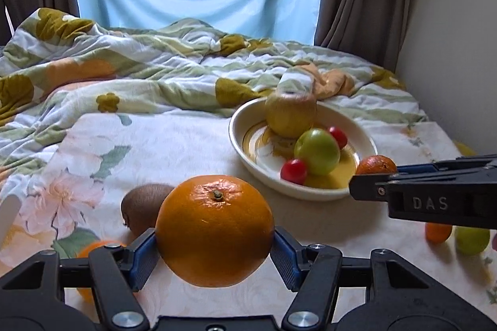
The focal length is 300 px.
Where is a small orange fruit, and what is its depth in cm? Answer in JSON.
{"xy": [214, 225], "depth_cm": 11.6}
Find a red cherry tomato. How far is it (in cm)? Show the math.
Location: (294, 170)
Endpoints: (282, 166), (307, 174)
Size in pixels = √((307 − 282)² + (174 − 166)²) = 26 px
True size ≈ 2.9 cm
Distance from the camera = focal length × true size / size in pixels = 300 × 2.9 / 26 = 33.5 cm
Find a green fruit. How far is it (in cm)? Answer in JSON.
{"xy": [316, 147], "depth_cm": 31.6}
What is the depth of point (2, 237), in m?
0.240
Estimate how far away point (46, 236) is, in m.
0.264
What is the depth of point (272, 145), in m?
0.384
